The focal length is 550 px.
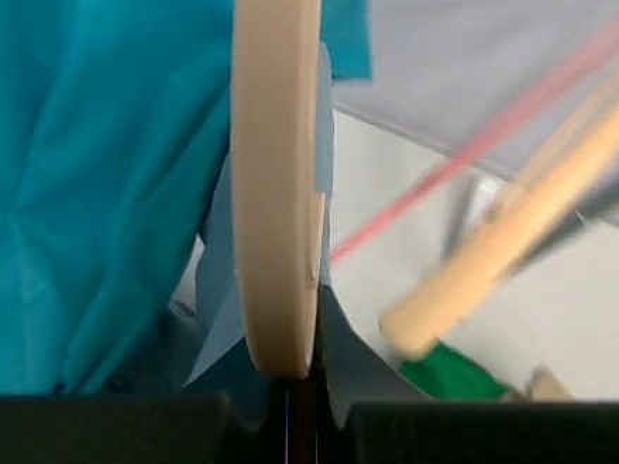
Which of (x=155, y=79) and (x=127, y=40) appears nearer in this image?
(x=127, y=40)

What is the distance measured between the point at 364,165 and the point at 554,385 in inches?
13.71

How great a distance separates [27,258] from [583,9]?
0.572m

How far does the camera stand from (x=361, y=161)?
72.4cm

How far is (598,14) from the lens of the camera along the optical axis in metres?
0.542

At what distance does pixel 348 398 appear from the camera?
7.5 cm

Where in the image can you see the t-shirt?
[143, 246]

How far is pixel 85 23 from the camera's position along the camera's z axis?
0.381 metres

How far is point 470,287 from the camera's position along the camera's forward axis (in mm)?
256

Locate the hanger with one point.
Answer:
(278, 126)

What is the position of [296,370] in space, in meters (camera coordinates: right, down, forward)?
(-0.002, 0.020, 0.079)

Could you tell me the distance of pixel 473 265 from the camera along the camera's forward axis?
255 millimetres

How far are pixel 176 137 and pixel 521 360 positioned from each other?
0.480m

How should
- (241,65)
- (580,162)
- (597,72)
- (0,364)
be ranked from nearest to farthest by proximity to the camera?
(241,65) < (580,162) < (0,364) < (597,72)

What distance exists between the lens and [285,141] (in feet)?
0.201

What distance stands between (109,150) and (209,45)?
5.09 inches

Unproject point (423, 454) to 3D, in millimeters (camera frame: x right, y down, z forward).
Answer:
(7, 13, 32)

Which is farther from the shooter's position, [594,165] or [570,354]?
[570,354]

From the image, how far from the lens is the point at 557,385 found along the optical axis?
52.4cm
